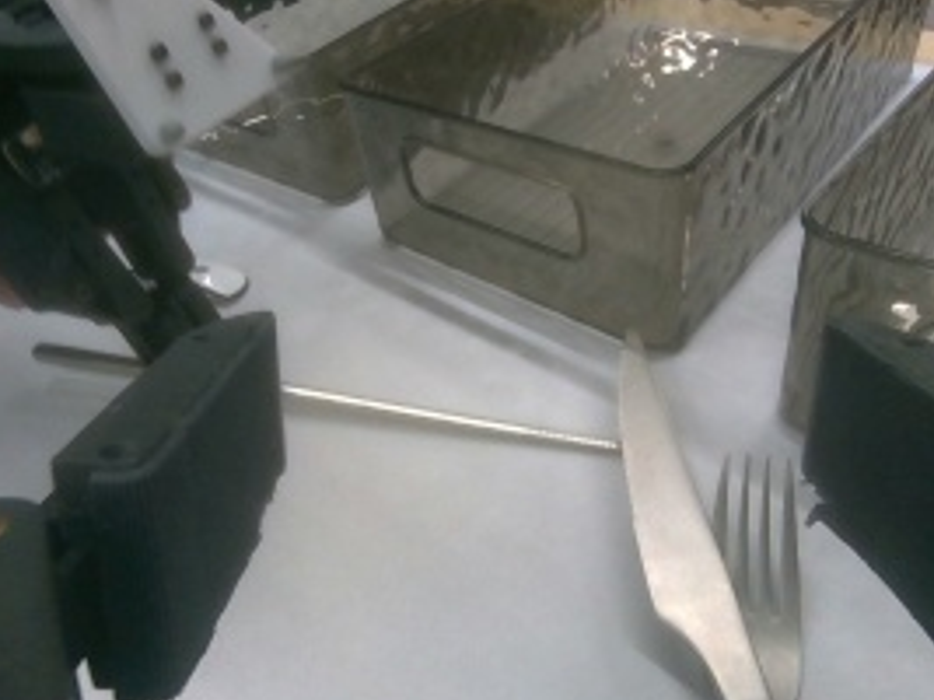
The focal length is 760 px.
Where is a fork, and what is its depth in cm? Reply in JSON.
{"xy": [757, 537], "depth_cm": 21.4}
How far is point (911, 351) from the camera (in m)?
0.085
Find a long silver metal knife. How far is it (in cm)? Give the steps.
Pixel: (690, 582)
Endpoints: (641, 551), (707, 526)
Size in the image = √((707 − 641)² + (551 − 526)²) = 71 px
True size ≈ 1.9 cm
Depth = focal length × true size / size in the image = 760 × 1.9 / 71 = 20.3 cm
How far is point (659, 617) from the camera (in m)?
0.187
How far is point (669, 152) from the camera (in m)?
0.371
